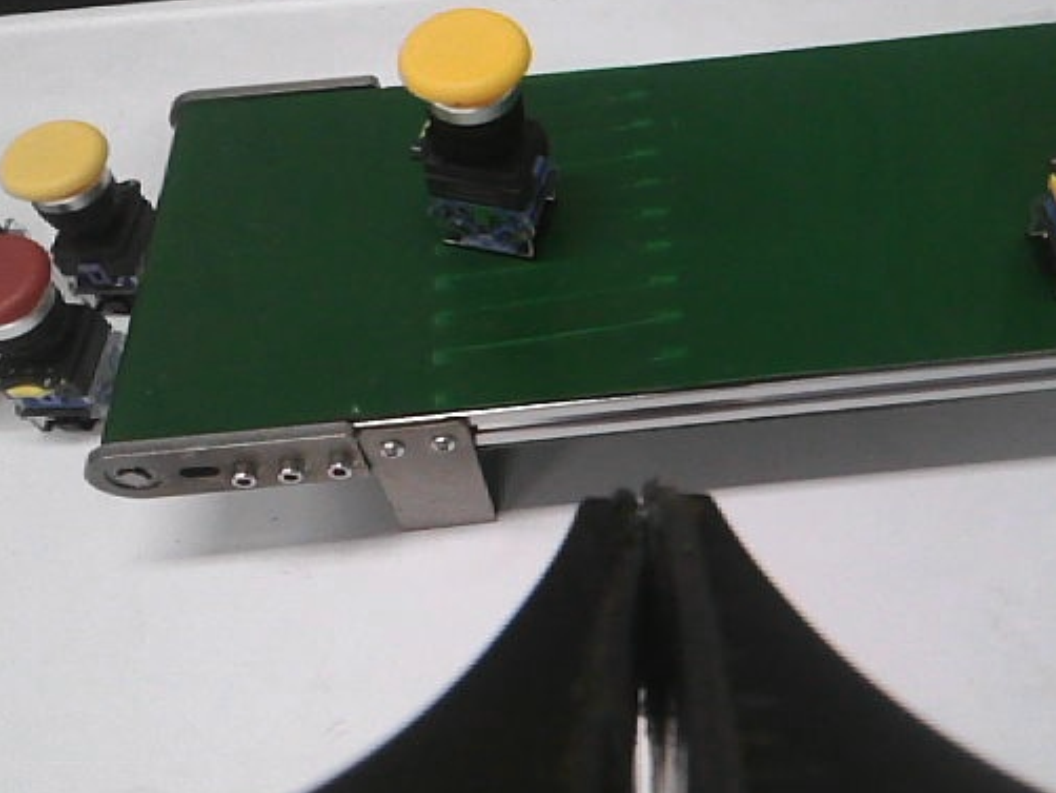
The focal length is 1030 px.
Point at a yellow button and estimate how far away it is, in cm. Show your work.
Location: (461, 59)
Edges: (400, 57), (529, 57)
Size in pixels = 529 − 400 = 129 px
Real size ≈ 3.7 cm
Depth = focal length × real size ÷ size in pixels = 1030 × 3.7 ÷ 129 = 29.5 cm
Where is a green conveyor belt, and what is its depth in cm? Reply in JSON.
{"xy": [779, 215], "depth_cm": 35.4}
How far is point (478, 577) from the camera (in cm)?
35.5
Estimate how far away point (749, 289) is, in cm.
33.6
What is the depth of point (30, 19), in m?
0.533
